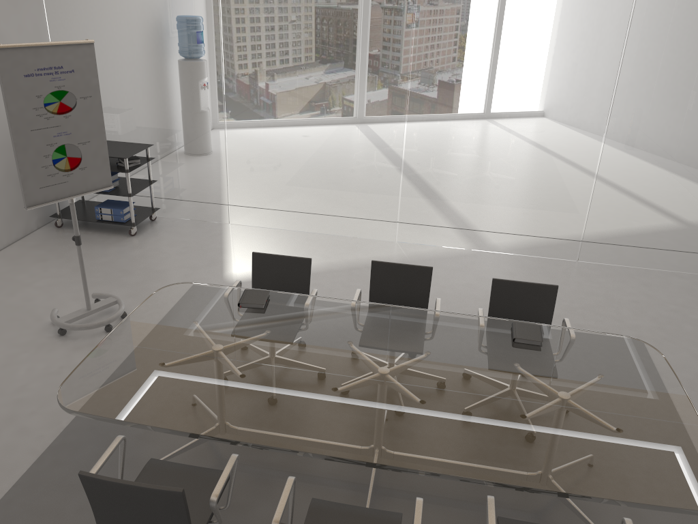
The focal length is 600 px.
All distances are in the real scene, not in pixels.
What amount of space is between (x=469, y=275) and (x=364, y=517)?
3534mm

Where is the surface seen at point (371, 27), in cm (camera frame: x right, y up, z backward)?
(21, 219, -566)

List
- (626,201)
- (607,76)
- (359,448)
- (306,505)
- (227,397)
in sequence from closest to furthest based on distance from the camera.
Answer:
(359,448), (227,397), (306,505), (607,76), (626,201)

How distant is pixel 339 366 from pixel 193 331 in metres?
0.87

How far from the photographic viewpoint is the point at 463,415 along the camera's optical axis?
2.82m

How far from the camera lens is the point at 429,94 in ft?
19.1

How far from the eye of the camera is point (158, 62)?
616cm

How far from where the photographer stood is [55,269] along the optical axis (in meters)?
5.60

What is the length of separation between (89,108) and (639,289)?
16.4 feet

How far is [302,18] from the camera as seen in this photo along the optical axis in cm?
573

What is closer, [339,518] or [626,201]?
[339,518]

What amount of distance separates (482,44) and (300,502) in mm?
4285

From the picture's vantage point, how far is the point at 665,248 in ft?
19.8

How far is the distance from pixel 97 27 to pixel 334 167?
2770 millimetres

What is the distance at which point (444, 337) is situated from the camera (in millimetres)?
3433

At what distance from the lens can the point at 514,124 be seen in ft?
19.0

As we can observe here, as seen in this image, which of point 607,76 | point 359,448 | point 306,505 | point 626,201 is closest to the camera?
point 359,448

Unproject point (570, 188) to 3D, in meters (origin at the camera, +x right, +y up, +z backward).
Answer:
(2.18, 0.72, -5.95)

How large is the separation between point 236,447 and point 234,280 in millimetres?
2212

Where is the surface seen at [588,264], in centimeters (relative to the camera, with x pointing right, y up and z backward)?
(245, -2, -619)

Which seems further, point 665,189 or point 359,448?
point 665,189

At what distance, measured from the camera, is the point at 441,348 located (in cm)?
332

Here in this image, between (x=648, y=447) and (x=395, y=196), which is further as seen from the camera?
(x=395, y=196)
